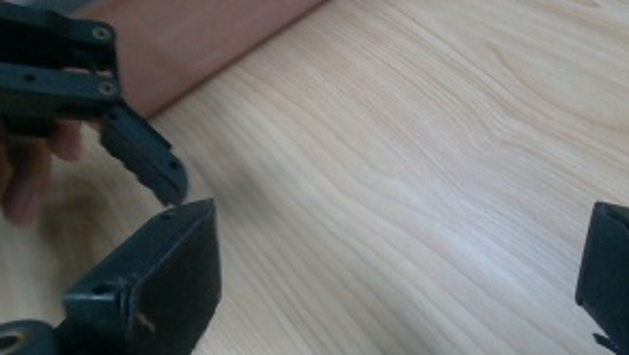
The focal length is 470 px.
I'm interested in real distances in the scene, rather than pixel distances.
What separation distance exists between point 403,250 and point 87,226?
166 mm

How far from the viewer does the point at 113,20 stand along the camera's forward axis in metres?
0.246

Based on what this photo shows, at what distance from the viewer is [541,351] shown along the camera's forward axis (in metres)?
0.148

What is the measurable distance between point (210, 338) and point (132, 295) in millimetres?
133

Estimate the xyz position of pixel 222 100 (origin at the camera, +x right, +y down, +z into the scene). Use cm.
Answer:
(-5.3, -4.5, 28.3)

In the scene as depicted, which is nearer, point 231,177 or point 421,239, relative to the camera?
point 421,239

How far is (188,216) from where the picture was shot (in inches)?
3.63

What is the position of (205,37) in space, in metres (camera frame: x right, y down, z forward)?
(-0.062, -0.080, 0.280)

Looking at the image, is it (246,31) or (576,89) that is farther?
(246,31)

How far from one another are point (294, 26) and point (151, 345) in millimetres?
267

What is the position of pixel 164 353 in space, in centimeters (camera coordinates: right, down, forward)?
(-2.4, 2.9, 7.5)

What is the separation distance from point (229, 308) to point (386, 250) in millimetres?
70

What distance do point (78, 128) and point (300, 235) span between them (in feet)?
0.333

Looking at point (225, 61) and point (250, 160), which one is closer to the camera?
point (250, 160)

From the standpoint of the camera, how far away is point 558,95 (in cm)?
21.4

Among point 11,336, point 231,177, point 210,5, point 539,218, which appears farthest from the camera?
point 210,5

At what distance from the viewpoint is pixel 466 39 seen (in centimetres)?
25.6

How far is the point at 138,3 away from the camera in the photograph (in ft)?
0.810

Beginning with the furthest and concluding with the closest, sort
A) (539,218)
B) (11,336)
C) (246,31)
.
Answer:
(246,31), (539,218), (11,336)

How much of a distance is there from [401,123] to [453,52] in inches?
2.20

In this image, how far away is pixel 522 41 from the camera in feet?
0.796

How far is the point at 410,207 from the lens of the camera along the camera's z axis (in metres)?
0.200

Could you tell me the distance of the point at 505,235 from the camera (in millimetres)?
179
